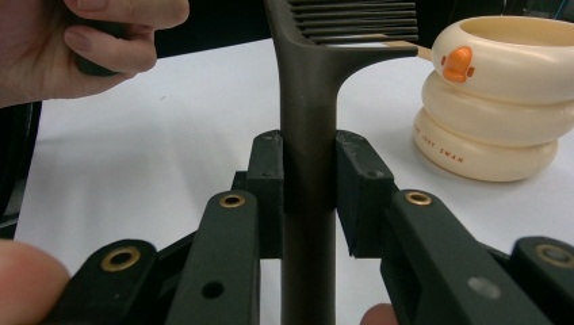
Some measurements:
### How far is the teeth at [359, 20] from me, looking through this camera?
The teeth at [359, 20] sits about 9.7 cm away.

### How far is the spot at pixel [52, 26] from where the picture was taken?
16.8 cm, roughly.

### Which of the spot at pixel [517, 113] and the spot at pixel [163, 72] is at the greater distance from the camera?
Farther: the spot at pixel [163, 72]

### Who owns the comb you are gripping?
I can't tell who owns the comb from this photo.

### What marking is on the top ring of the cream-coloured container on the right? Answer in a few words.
An orange beak-like shape

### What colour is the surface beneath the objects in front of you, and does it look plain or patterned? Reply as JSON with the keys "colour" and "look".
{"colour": "white", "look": "plain"}

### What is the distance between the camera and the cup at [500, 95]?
18.3 cm, roughly.

